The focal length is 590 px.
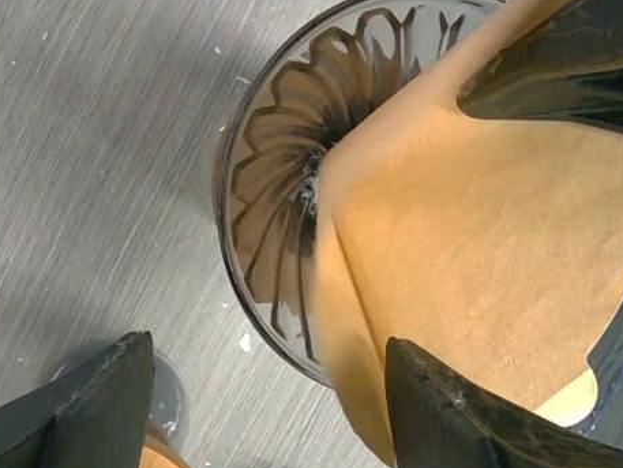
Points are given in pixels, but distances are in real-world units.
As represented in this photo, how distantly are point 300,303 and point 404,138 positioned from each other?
5.4cm

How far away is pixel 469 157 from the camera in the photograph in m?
0.155

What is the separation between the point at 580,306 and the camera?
147 mm

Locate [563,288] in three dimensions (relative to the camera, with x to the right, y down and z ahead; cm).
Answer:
(6.2, 1.4, 14.8)

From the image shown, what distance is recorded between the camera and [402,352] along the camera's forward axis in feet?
0.416

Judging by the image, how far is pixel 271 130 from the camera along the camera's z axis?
6.09 inches

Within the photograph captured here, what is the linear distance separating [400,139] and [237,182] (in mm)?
42

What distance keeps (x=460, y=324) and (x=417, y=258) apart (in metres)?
0.019

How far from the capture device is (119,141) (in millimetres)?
326

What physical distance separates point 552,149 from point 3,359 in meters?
0.307

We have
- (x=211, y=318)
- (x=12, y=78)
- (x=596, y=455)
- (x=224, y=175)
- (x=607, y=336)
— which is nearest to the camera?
(x=596, y=455)

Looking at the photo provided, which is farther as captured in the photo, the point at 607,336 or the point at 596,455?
the point at 607,336

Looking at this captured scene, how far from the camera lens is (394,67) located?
0.166 metres

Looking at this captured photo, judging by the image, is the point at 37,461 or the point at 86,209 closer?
the point at 37,461

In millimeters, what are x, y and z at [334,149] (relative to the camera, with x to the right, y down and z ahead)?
(6, -23, 161)

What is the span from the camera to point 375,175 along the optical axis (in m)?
0.150

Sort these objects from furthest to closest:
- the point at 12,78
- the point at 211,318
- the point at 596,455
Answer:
the point at 211,318
the point at 12,78
the point at 596,455

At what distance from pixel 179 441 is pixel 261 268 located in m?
0.244

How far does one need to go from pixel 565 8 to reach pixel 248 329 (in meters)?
0.275

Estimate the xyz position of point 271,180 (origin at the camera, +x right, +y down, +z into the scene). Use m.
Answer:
(-0.011, -0.014, 0.161)

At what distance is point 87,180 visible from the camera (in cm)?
32.4

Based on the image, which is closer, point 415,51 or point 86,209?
point 415,51

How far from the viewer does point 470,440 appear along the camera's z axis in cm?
8.1
